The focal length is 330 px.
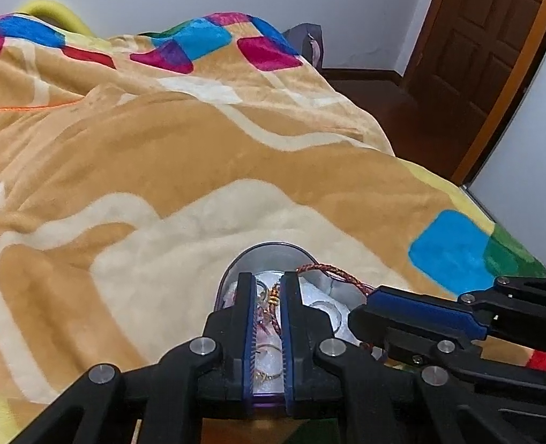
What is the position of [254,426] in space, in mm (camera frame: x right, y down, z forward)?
(-9, 105, 146)

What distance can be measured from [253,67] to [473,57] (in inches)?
61.30

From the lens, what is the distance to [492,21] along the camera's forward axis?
1.222m

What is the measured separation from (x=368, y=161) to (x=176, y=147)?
0.182 m

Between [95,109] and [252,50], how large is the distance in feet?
1.334

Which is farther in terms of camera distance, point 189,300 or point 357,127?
point 357,127

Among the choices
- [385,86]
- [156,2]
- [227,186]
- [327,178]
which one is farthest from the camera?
[385,86]

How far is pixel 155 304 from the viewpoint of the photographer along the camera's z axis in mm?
181

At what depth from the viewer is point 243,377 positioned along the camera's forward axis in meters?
0.074

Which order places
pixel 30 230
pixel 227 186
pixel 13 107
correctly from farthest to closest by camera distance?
pixel 13 107 → pixel 227 186 → pixel 30 230

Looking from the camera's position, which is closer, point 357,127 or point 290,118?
point 290,118

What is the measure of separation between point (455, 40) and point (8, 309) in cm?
211.4

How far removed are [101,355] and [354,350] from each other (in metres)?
0.142

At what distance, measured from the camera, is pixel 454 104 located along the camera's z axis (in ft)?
5.384

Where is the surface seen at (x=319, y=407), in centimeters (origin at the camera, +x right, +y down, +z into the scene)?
(1.1, 4.4, 6.9)

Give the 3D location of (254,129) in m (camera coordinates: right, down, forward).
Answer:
(-0.017, -0.084, 0.292)

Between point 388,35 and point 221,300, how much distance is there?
2098mm

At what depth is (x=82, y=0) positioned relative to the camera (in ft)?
2.887

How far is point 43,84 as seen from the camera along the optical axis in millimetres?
337

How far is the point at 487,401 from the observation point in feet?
0.238

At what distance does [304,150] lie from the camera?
295 millimetres

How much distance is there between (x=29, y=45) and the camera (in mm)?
334
